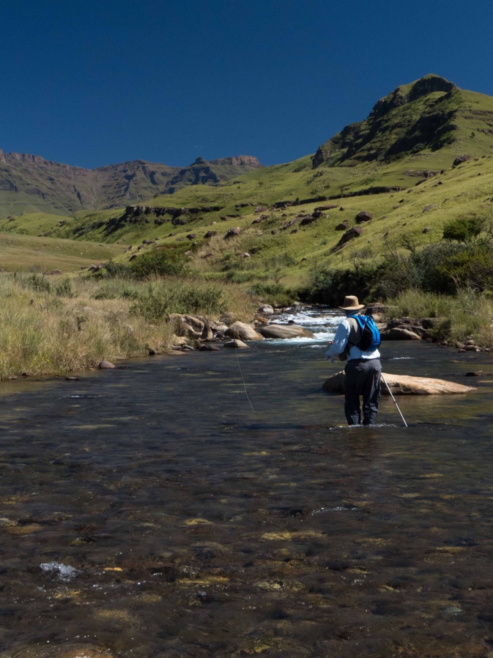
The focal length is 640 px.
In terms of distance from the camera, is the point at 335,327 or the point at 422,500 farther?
the point at 335,327

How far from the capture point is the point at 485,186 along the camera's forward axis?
2359 inches

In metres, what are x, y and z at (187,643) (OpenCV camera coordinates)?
(-0.32, 1.72, 3.49)

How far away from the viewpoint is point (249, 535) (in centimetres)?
511

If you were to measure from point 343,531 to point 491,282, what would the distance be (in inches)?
965

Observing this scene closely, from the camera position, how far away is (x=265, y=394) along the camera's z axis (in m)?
12.7

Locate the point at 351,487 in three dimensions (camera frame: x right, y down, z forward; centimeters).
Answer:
(106, 159, 639)

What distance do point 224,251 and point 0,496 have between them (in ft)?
239

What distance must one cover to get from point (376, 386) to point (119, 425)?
3892mm

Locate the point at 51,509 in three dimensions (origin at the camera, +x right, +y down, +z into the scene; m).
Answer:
(-1.77, 1.63, 5.75)

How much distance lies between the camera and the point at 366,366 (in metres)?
8.97

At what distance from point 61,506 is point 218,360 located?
12.5 meters

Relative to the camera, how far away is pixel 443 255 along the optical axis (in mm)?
33531

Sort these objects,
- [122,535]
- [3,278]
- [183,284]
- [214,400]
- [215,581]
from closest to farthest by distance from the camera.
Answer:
[215,581], [122,535], [214,400], [3,278], [183,284]

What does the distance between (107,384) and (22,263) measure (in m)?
63.4

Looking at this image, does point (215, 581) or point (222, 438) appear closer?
point (215, 581)

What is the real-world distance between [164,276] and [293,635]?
3619cm

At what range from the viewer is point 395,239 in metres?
51.1

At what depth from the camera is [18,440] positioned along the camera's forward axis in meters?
8.48

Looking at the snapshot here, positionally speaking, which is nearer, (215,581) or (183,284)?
(215,581)

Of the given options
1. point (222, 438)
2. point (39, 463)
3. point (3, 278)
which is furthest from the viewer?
point (3, 278)

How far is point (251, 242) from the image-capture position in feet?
256

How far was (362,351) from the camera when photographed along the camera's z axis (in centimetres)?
900
